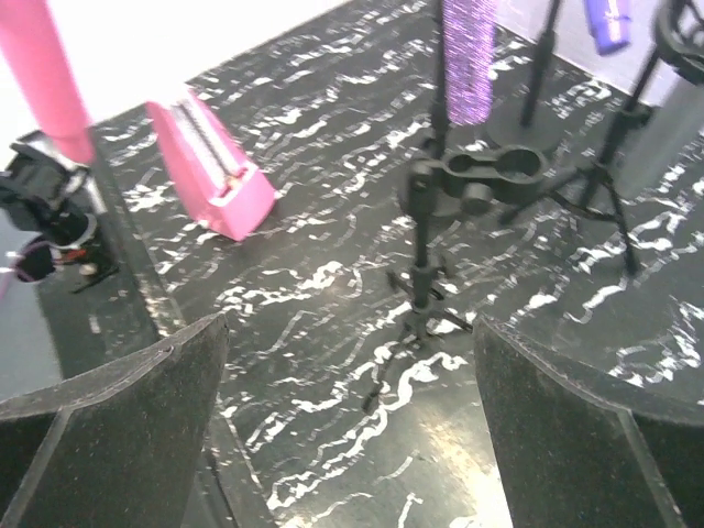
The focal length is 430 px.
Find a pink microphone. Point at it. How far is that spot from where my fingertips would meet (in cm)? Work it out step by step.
Where the fingertips would meet: pixel (348, 325), depth: about 14.9 cm
Pink microphone: pixel (30, 43), depth: about 23.1 cm
Forward = object depth - fingertip depth = 23.1 - 14.9 = 8.2 cm
Right of the fingertips: about -17.3 cm
Down from the fingertips: about -14.1 cm
Distance = sqrt(forward^2 + right^2 + down^2) = sqrt(8.2^2 + (-17.3)^2 + (-14.1)^2) = 23.8 cm
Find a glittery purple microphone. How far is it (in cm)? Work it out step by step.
Location: (468, 19)
Edge pixels: (446, 62), (491, 62)
Size in pixels = 491 - 446 = 45 px
Real size: about 3.8 cm
Depth = focal length * real size / size in pixels = 430 * 3.8 / 45 = 36.3 cm
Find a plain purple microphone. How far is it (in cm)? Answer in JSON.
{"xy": [607, 15], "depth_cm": 36.7}
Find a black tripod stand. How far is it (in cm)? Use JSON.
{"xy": [426, 296], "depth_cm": 37.2}
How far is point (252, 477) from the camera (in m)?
0.43
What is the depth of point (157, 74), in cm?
82.1
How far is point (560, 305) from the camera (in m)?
0.47
